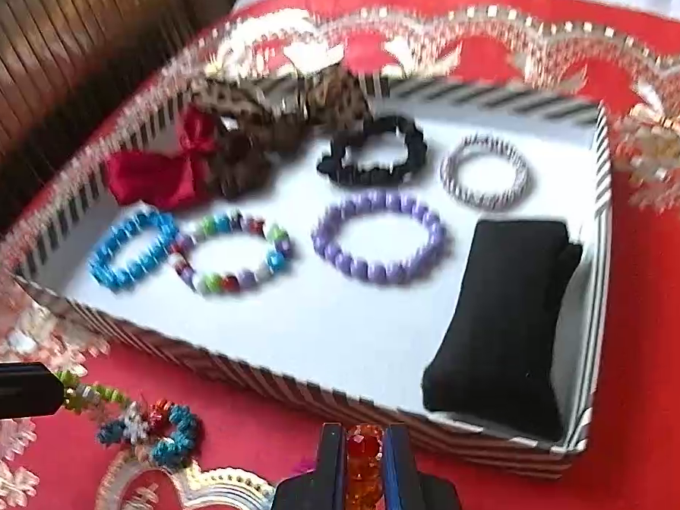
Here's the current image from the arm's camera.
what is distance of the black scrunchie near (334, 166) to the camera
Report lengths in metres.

About 0.276 metres.

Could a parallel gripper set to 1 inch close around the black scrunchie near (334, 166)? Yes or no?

No.

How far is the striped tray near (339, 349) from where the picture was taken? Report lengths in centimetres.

About 21.5 centimetres.

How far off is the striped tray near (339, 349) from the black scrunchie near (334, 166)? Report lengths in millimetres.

About 123 millimetres.

